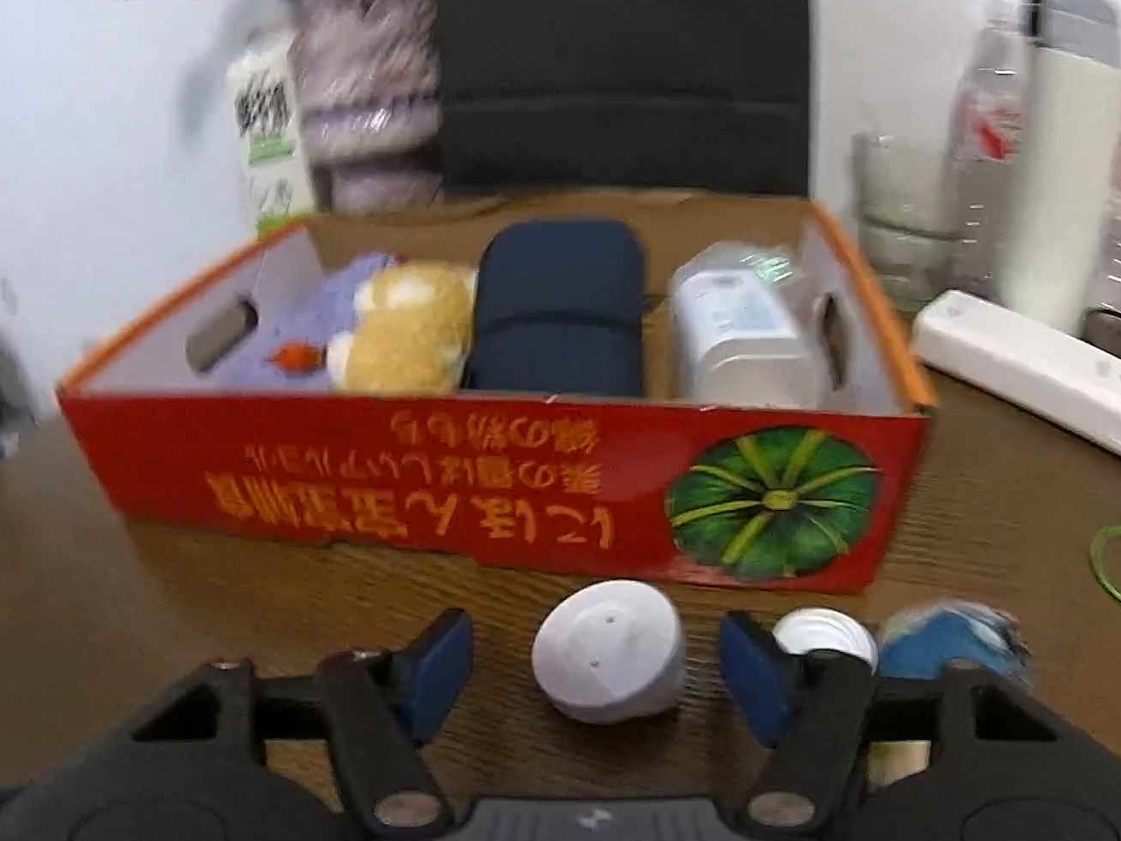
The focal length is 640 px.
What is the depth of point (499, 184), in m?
0.41
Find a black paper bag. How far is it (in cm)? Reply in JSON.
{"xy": [622, 18], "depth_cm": 32.0}
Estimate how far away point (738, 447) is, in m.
0.16
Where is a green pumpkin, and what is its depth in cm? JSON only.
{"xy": [775, 504], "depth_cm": 17.1}
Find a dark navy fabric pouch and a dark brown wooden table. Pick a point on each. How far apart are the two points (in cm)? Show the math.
Dark navy fabric pouch: pixel (558, 309), depth ≈ 23.7 cm
Dark brown wooden table: pixel (169, 625), depth ≈ 19.1 cm
Offset across the image ≈ 18.5 cm
Depth offset = 23.7 - 19.1 = 4.6 cm
Straight-line distance = √(offset across the image² + depth offset²) = √(18.5² + 4.6²) = 19.1 cm
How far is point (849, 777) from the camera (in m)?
0.06
